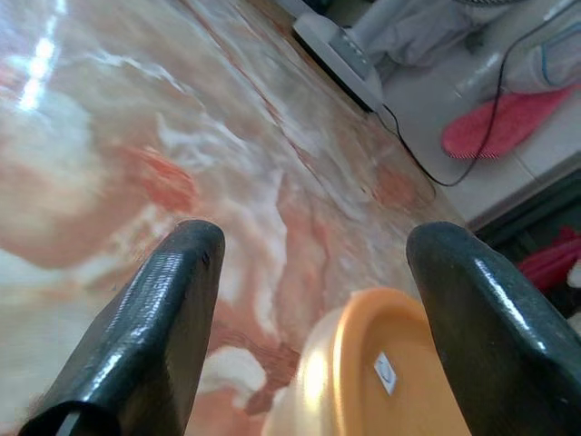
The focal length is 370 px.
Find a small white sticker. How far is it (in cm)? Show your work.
Pixel: (386, 371)
Endpoints: (378, 357), (394, 389)
Apparent size = sqrt((394 - 378)^2 + (389 - 357)^2) = 36 px
Actual size: about 1.2 cm
Distance = focal length * actual size / apparent size = 370 * 1.2 / 36 = 12.3 cm
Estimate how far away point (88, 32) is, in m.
0.21
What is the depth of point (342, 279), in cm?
24.7
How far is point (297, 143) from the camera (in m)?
0.34
